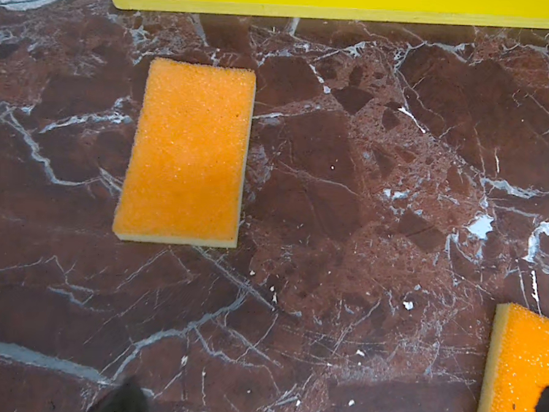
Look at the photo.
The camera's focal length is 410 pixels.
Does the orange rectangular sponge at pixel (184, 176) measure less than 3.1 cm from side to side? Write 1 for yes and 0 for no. 0
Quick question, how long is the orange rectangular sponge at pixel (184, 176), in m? I'd guess 0.115 m.
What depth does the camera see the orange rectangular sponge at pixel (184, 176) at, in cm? It's about 25.3 cm away.
